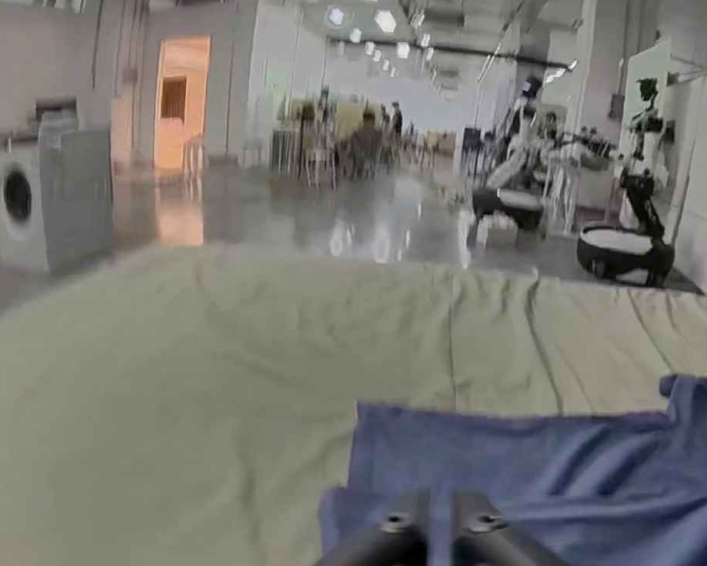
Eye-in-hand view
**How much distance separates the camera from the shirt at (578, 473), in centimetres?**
42.9 cm.

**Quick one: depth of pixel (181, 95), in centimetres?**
700.7 cm.

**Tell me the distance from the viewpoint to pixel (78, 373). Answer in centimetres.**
60.3 cm.

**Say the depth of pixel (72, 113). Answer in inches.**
246.3 in.

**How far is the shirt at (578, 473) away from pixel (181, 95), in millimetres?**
8171 mm.

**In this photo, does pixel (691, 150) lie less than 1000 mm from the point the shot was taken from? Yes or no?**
No.

